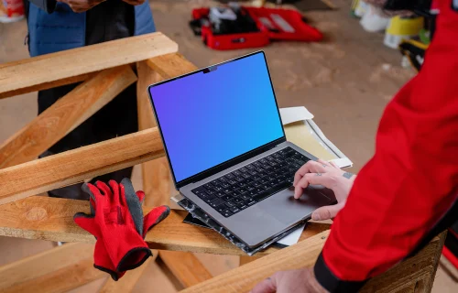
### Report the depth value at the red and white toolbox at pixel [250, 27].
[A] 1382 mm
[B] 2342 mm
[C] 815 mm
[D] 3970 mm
D

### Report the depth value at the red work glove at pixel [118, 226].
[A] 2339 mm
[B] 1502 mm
B

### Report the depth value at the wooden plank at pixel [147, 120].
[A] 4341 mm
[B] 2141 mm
B

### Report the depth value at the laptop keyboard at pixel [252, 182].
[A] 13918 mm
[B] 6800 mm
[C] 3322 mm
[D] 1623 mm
D

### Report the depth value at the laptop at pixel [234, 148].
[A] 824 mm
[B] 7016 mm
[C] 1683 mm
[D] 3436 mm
C

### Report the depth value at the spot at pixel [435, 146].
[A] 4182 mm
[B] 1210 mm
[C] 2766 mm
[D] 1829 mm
B

